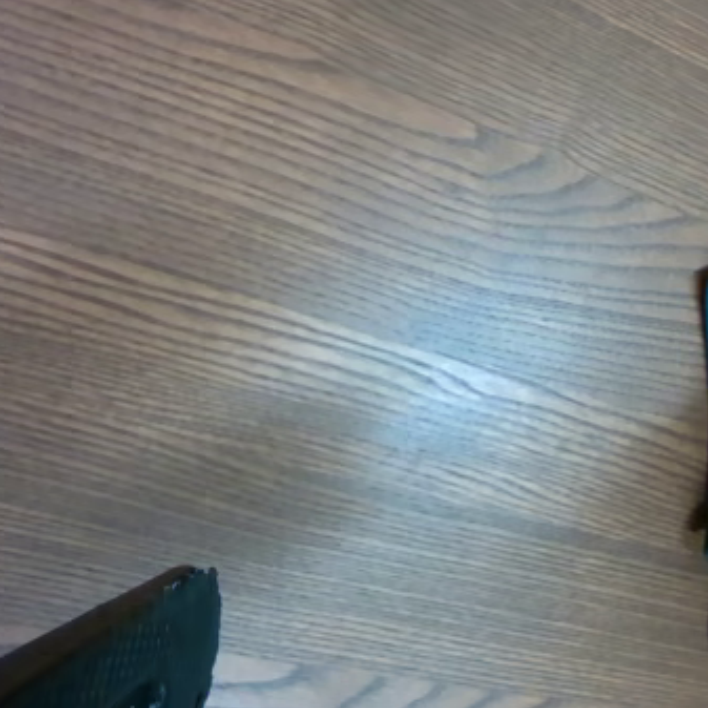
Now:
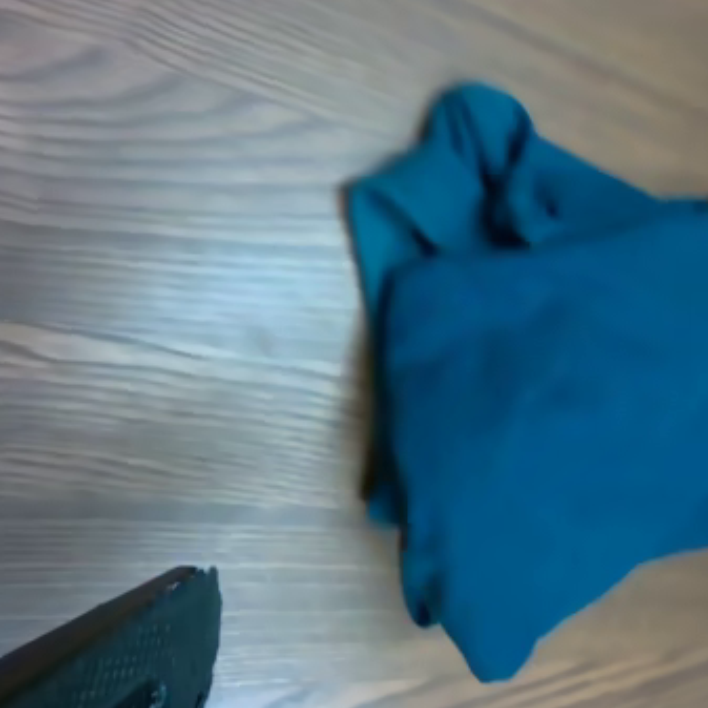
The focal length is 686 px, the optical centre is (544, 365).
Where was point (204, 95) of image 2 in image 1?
[609, 193]
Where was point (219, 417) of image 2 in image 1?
[589, 456]
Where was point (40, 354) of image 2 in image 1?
[476, 388]
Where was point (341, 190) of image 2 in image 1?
[699, 274]
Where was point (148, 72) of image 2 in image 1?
[573, 174]
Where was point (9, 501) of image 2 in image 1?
[442, 503]
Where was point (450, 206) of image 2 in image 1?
out of view
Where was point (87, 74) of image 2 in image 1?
[534, 175]
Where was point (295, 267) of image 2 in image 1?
[657, 336]
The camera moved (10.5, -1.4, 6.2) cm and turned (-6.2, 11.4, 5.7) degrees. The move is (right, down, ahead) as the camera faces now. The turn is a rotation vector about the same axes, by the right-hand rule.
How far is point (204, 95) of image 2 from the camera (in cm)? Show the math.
Match in image 1: (609, 193)
Lens distortion: small
Corrected for the turn = (609, 193) rotated by (6.2, -11.4, -5.7) degrees = (450, 112)
Parallax in x = 450 - 204 = 246 px
Pixels from centre = 450 - 544 = -94 px
Depth = (focal length * move right - pixels from centre * move ahead) / parallax = (686 * 10.5 - (-94) * 6.2) / 246 = (7203 - (-582.8)) / 246 = 7785.8 / 246 = 31.6 cm
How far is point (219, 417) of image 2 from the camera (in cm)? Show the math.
Match in image 1: (589, 456)
Lens distortion: small
Corrected for the turn = (589, 456) rotated by (6.2, -11.4, -5.7) degrees = (457, 383)
Parallax in x = 457 - 219 = 238 px
Pixels from centre = 457 - 544 = -87 px
Depth = (focal length * move right - pixels from centre * move ahead) / parallax = (686 * 10.5 - (-87) * 6.2) / 238 = (7203 - (-539.4)) / 238 = 7742.4 / 238 = 32.5 cm
